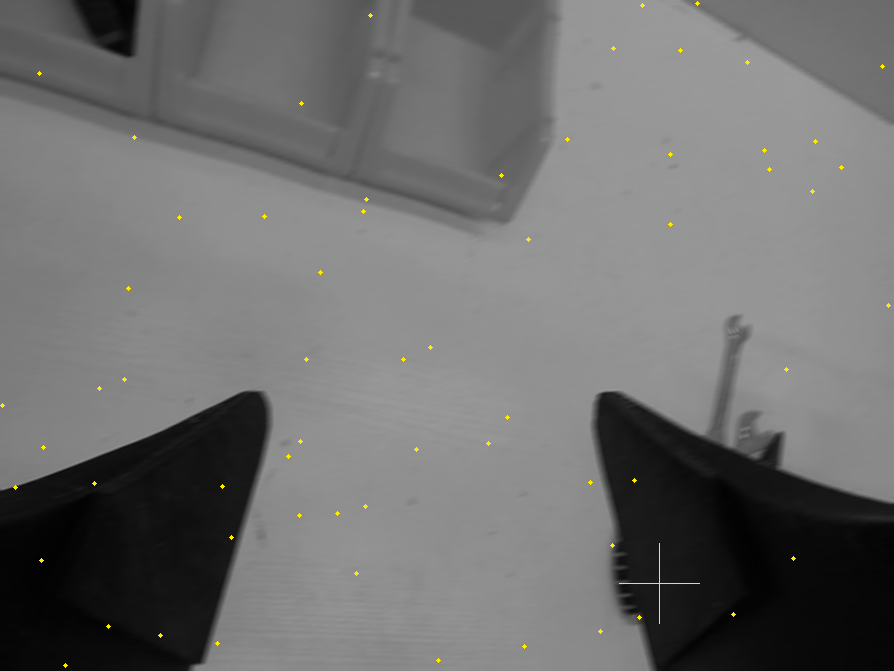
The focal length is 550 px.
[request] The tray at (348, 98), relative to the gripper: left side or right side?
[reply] Left
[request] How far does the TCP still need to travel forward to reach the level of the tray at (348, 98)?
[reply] About 263mm
